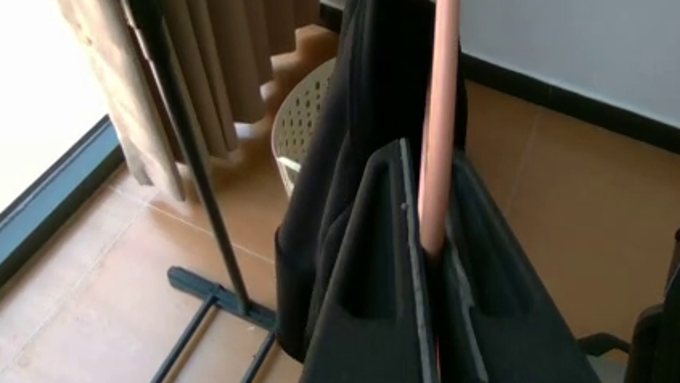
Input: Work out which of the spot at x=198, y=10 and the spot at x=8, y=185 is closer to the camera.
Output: The spot at x=198, y=10
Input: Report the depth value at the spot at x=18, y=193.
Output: About 4.4 ft
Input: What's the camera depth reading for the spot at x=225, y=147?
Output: About 4.5 ft
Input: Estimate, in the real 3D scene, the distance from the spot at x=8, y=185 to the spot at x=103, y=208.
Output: About 0.7 ft
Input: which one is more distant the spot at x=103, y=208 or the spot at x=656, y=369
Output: The spot at x=103, y=208
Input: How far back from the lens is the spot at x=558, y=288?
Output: About 4.0 ft
